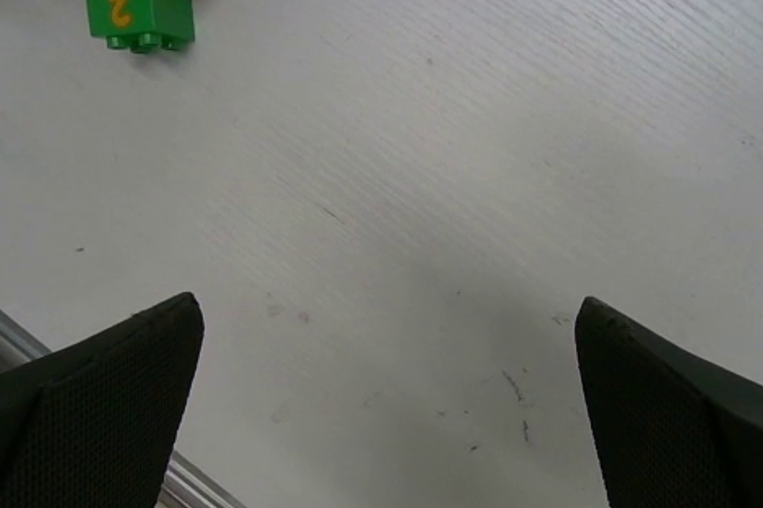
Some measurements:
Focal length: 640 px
The camera sees the green brick at (x=140, y=18) at a depth of 10 in.
Taken left-right from the claw, the green brick at (x=140, y=18) is located 4 in to the left.
